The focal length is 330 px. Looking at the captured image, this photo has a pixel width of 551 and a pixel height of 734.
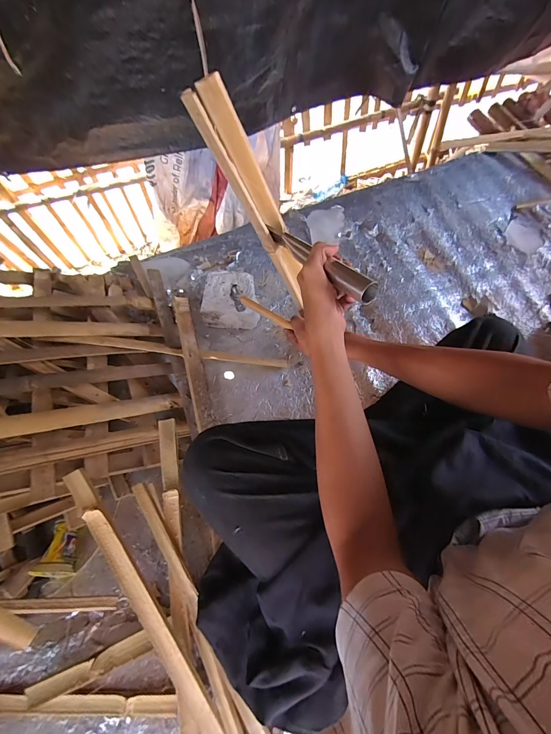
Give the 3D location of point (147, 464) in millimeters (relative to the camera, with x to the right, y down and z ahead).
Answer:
(-240, 183, 621)

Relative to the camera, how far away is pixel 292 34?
37.55 inches

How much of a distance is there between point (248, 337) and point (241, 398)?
6.16 inches

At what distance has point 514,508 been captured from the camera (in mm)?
441

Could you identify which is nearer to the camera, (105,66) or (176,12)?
(176,12)

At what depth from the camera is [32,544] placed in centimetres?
60.9

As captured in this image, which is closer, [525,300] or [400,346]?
[400,346]

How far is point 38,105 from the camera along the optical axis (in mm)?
910

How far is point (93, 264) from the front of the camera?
1.648 meters

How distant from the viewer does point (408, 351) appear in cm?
47.7

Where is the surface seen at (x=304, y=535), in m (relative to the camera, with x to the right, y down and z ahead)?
(0.041, 0.233, 0.459)

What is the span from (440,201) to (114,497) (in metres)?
1.109

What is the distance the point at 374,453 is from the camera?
402mm

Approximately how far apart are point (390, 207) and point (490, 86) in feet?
3.944

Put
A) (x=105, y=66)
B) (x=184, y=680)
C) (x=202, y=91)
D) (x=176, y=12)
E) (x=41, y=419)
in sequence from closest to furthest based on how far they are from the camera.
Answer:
(x=202, y=91), (x=184, y=680), (x=41, y=419), (x=176, y=12), (x=105, y=66)

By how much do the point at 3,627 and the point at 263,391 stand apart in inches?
20.64

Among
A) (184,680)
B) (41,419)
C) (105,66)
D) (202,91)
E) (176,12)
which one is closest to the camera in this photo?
(202,91)

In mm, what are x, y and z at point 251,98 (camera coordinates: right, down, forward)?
(-74, -845, 1042)

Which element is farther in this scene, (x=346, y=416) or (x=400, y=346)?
(x=400, y=346)

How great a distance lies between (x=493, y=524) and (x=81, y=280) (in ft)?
2.928

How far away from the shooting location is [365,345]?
20.32 inches

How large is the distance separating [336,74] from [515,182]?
695mm

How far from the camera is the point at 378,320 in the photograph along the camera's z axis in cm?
79.7
